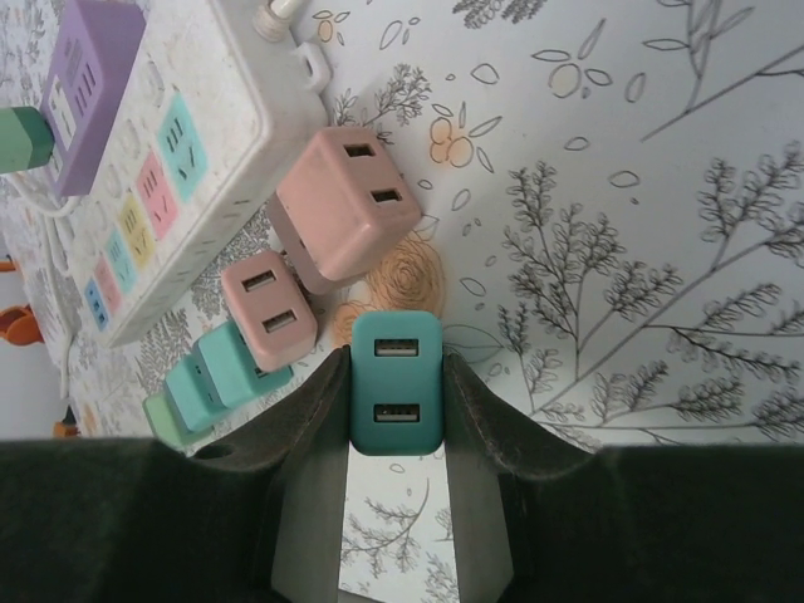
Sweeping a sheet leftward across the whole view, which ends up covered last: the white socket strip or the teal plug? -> the white socket strip
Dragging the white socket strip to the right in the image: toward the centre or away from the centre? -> toward the centre
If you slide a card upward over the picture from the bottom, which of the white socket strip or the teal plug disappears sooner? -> the teal plug
